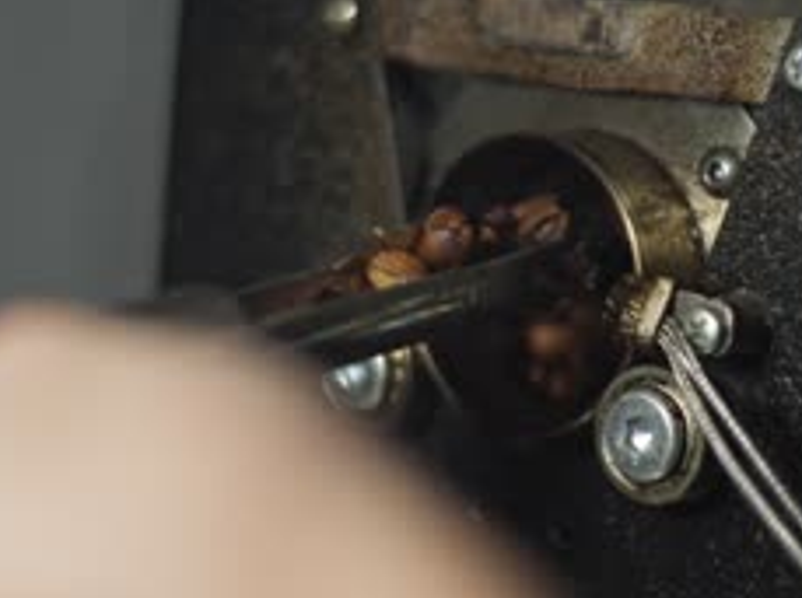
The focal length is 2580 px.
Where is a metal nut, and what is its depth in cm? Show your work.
Location: (646, 438)
Opposite edges: (632, 368), (663, 505)
Apparent span = sqrt((663 - 632)**2 + (505 - 368)**2) = 140 px
Real span ~ 3.3 cm
Distance = focal length * real span / apparent span = 2580 * 3.3 / 140 = 60.8 cm
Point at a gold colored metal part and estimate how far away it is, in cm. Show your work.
Location: (579, 40)
Opposite edges: (383, 19), (775, 61)
Apparent span = sqrt((775 - 383)**2 + (61 - 19)**2) = 394 px
Real span ~ 9.8 cm
Distance = focal length * real span / apparent span = 2580 * 9.8 / 394 = 64.2 cm
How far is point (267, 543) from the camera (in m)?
0.422
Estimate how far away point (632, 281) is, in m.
0.608
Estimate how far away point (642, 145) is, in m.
0.634
